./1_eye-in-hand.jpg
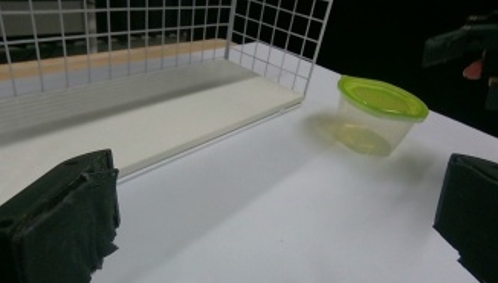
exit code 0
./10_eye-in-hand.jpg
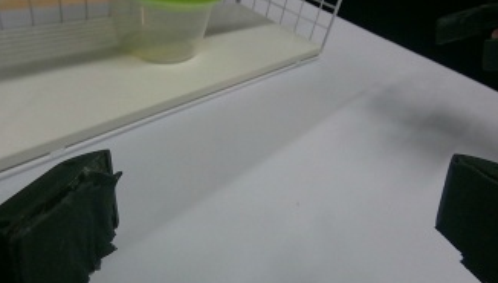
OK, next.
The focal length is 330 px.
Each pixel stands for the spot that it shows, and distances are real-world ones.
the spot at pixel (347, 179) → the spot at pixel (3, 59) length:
28.5 centimeters
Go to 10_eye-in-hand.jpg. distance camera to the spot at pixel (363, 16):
66.7 centimeters
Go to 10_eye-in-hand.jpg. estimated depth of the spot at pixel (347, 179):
26.3 centimeters
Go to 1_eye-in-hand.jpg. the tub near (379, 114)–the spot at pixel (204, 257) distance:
23.5 centimeters
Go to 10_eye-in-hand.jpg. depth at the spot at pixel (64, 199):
6.5 centimeters
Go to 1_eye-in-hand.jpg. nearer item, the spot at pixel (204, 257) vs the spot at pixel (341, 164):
The spot at pixel (204, 257)
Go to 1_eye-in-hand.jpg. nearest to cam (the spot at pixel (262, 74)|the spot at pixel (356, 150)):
The spot at pixel (356, 150)
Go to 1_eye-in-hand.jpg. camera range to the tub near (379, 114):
34.9 centimeters
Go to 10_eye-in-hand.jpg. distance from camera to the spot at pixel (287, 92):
35.1 centimeters
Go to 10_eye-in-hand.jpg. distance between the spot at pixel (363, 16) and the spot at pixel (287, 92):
41.5 centimeters
